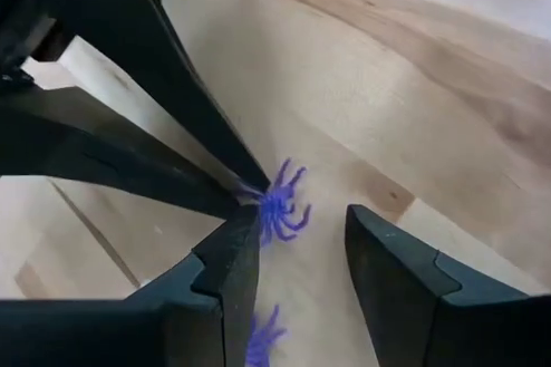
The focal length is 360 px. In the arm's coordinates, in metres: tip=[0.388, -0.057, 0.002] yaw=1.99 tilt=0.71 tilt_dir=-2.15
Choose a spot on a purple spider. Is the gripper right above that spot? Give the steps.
Purple spider: at (274, 209)
Where the gripper would land: (315, 227)
Offset right in the picture ≈ -0.014 m
Offset up in the picture ≈ 0.006 m
Picture right, in the arm's axes = (cos(yaw), sin(yaw)) = (cos(1.99), sin(1.99)) = (-0.407, 0.913)
Picture up, in the arm's axes = (-sin(yaw), cos(yaw)) = (-0.913, -0.407)
Move = offset right · picture right + offset up · picture up = -0.014 · (-0.407, 0.913) + 0.006 · (-0.913, -0.407) = (0.000, -0.015) m
Goal = tip + move = (0.388, -0.057) + (0.000, -0.015) = (0.388, -0.072) m
Distance to move = √(0.000² + (-0.015)²) = 0.015 m
Lined up (within 0.02 m)? 0.015 < 0.02, so yes
